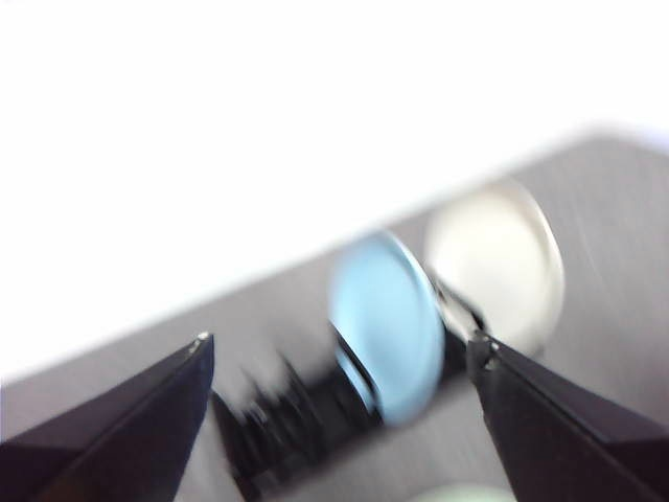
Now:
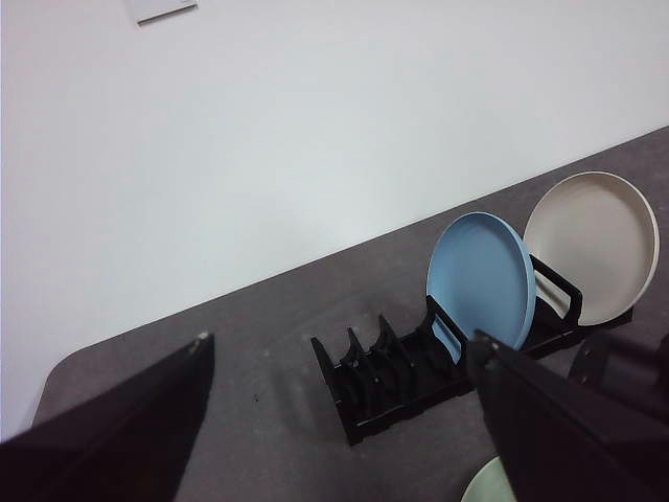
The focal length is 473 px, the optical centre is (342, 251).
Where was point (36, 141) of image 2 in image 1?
out of view
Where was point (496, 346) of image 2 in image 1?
on the gripper
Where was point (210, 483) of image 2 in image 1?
out of view
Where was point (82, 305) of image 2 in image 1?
out of view
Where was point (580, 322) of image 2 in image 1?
hidden
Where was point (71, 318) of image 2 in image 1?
out of view
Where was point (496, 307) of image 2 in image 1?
[397, 337]
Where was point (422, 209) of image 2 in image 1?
[331, 225]
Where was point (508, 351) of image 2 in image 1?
on the gripper
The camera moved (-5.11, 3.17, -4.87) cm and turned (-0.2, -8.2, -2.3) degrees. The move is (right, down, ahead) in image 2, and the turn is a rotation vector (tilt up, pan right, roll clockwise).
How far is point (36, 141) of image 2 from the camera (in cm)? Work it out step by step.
Same point in image 1: out of view, so can't triangulate
Depth by eye ≈ 71.0 cm
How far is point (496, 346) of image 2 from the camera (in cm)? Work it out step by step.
Same point in image 1: it moves with the camera, so can't triangulate
Depth by eye ≈ 11.8 cm
